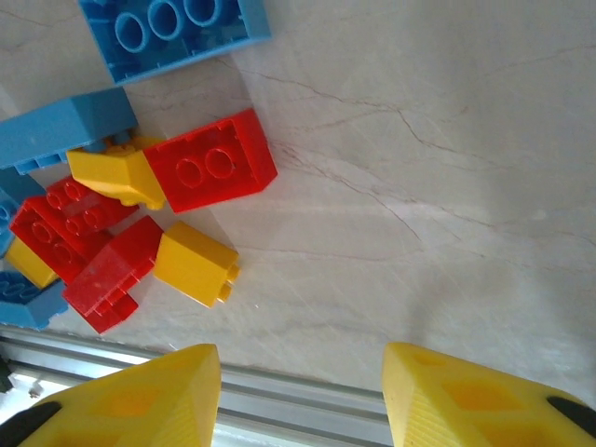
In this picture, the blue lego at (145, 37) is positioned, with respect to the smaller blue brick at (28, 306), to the right.
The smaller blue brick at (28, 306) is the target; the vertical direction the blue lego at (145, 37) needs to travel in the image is down.
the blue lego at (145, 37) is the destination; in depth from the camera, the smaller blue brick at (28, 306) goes closer
